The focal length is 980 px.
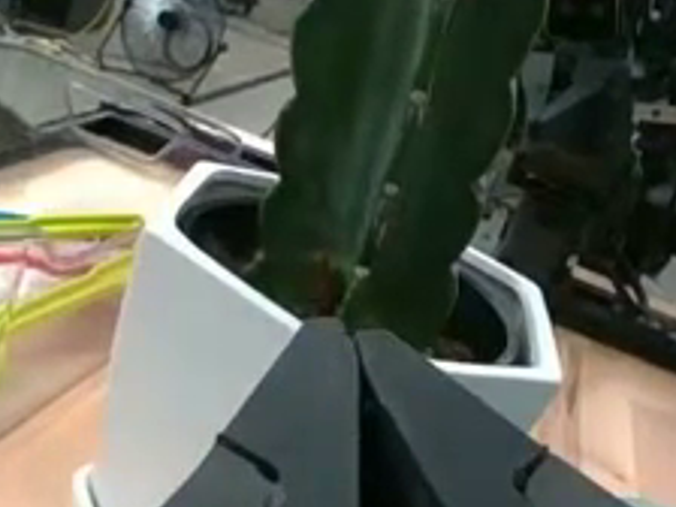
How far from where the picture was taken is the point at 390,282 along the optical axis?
0.290 m

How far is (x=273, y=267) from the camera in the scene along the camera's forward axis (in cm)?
30.6

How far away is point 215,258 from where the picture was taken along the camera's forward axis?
0.339 m

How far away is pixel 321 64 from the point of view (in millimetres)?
282

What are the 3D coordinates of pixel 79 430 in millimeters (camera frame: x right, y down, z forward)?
(-92, 62, 343)

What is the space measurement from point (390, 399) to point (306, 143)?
20.9 centimetres

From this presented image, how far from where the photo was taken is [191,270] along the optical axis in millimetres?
303

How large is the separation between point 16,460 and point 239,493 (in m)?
0.274

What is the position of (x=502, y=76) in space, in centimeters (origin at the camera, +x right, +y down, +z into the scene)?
(4.5, -4.9, 27.3)

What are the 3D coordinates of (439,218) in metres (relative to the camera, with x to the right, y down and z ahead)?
(0.029, -0.010, 0.286)

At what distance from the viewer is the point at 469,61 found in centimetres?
26.9

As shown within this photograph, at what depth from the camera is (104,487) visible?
1.088ft

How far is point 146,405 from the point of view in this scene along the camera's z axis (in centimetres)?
32.4

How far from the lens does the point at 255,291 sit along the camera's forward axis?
0.298 m
